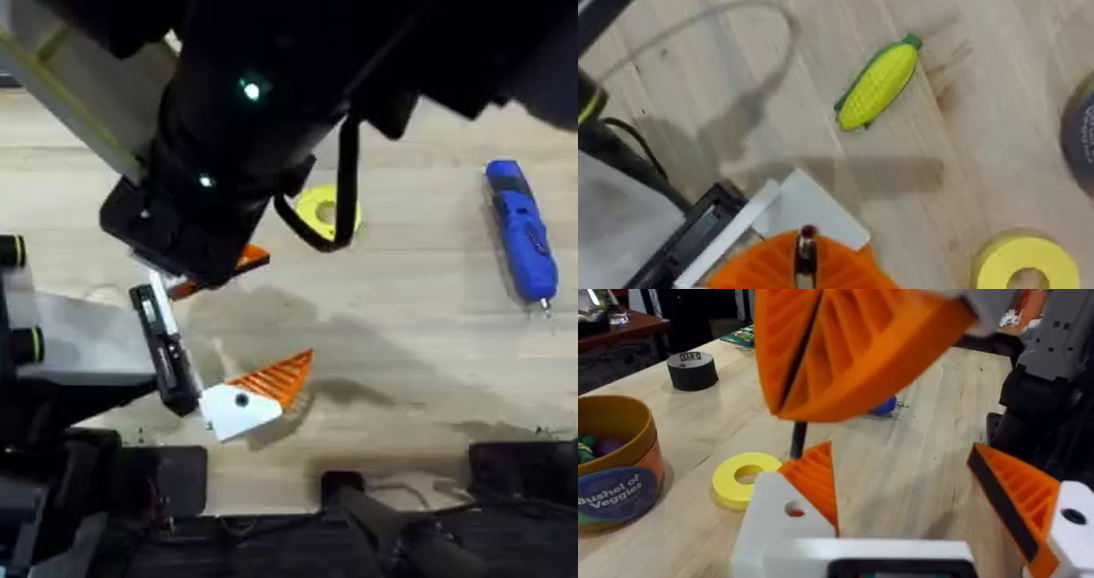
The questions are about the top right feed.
Estimate the yellow vegetable at (880, 79)'s real width, not how big it looks in the image.
1.5in.
I'm curious how long the yellow vegetable at (880, 79) is.
3.7in.
Report the depth value at the yellow vegetable at (880, 79).
15.0in.
